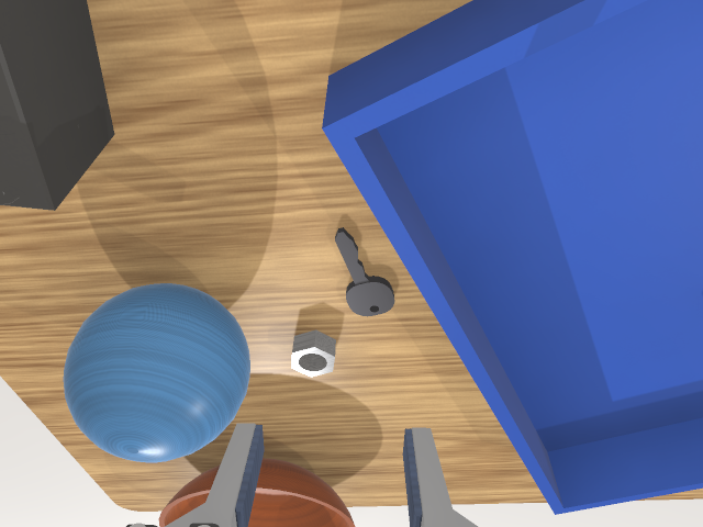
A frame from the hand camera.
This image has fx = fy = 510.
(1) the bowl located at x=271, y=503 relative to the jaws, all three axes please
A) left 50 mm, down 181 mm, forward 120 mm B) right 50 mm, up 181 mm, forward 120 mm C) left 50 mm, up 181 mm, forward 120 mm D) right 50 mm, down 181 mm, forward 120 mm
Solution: A
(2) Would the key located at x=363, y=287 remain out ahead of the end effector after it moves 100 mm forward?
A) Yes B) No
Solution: B
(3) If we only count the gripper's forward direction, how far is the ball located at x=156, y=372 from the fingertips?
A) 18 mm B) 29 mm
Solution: A
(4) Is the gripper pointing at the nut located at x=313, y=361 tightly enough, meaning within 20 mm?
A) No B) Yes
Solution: A
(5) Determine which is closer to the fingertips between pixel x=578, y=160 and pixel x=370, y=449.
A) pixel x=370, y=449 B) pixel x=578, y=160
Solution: B
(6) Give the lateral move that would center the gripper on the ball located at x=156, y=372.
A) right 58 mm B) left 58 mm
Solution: B
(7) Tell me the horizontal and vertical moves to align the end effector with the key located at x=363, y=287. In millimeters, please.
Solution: right 9 mm, up 14 mm
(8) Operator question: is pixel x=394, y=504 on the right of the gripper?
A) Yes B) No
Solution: A
